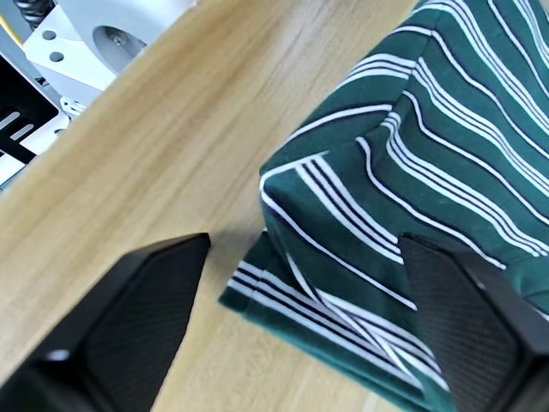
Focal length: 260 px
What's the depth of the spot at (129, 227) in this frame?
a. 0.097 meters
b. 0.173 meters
a. 0.097 meters
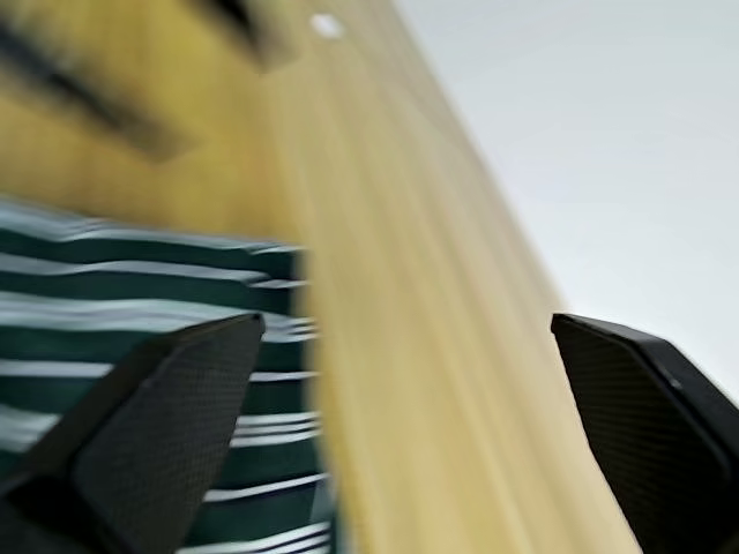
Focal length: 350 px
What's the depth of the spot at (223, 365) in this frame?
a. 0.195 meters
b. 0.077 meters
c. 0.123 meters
b. 0.077 meters
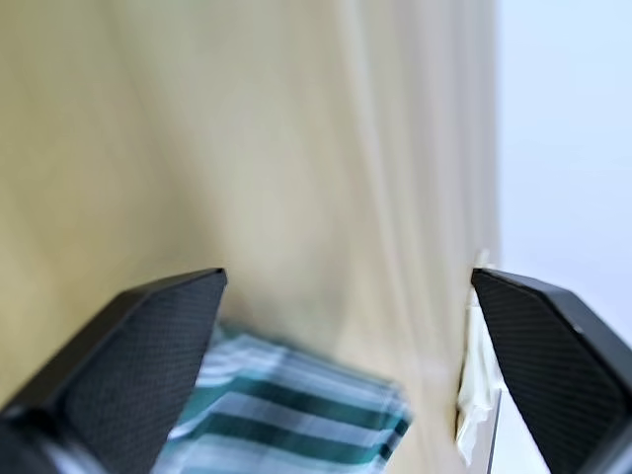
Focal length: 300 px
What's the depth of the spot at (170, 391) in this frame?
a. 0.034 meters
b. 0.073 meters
b. 0.073 meters
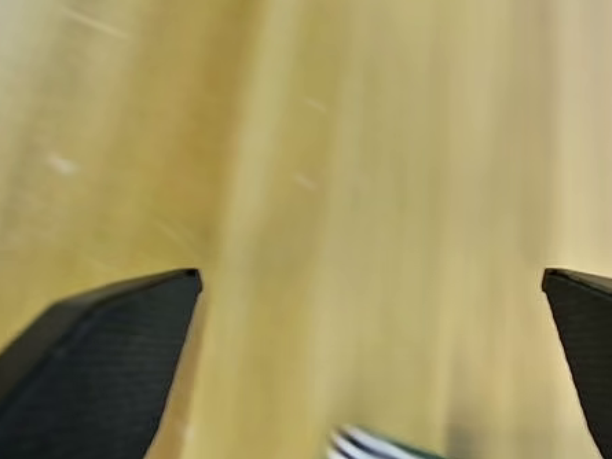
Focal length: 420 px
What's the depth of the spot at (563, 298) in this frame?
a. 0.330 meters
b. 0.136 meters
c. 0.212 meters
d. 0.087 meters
d. 0.087 meters
